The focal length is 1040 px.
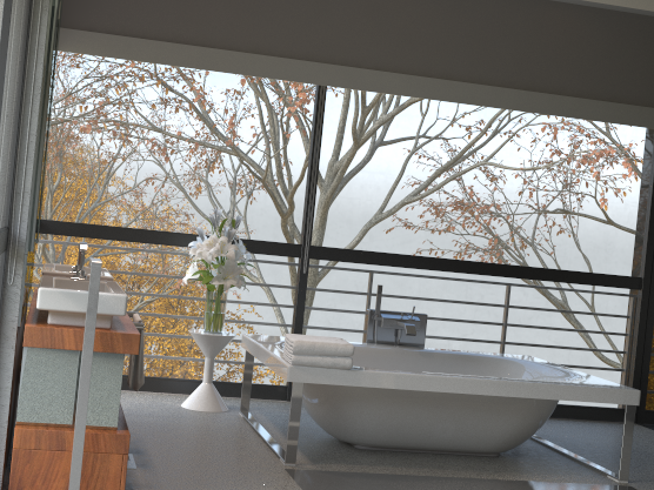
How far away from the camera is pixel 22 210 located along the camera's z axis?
403cm

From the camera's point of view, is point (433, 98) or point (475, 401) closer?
point (475, 401)

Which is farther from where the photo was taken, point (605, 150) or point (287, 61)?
point (605, 150)

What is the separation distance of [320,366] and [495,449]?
1331mm

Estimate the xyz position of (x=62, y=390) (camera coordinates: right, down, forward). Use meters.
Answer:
(-1.05, 0.58, 4.11)

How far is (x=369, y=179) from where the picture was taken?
8913 mm

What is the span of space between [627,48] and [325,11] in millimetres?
2284

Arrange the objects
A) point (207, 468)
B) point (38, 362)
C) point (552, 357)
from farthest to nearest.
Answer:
point (552, 357)
point (207, 468)
point (38, 362)

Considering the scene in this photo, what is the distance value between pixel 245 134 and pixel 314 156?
1.76 meters

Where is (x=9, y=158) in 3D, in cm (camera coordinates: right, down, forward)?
(-112, -31, 363)

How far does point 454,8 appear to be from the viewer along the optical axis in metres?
7.36

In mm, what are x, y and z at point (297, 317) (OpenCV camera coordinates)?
(-208, 500, 7160)

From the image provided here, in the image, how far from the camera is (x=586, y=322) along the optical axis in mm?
9613

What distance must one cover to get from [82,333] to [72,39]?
3200 mm

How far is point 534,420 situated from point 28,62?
3423 mm

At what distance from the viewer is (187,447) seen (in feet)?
17.7

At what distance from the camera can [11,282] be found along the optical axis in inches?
158

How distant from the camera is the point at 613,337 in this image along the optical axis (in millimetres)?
9755

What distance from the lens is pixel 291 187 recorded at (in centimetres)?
1983

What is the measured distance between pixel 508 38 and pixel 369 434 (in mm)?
3237

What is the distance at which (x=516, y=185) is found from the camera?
944 cm

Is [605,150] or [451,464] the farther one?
[605,150]

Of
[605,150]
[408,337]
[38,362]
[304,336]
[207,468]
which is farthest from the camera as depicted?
[605,150]
